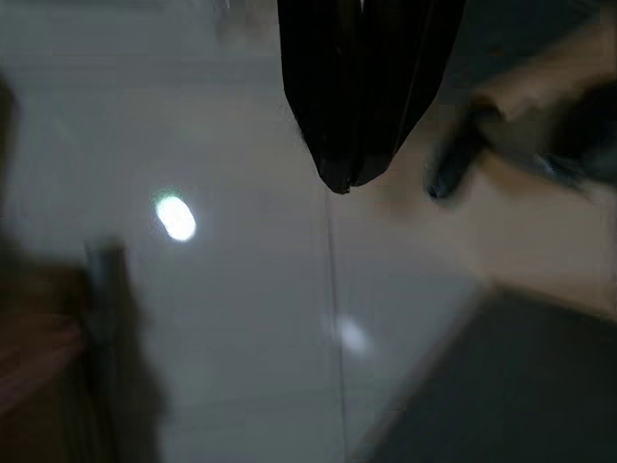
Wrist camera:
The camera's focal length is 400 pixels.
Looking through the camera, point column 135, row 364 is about 82 cm away.
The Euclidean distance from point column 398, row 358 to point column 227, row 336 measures 38 cm.
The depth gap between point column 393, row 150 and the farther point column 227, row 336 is 76 cm.
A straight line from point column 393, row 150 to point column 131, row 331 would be 86 cm long.
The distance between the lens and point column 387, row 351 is 88 cm.
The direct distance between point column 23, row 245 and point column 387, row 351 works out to 80 cm.
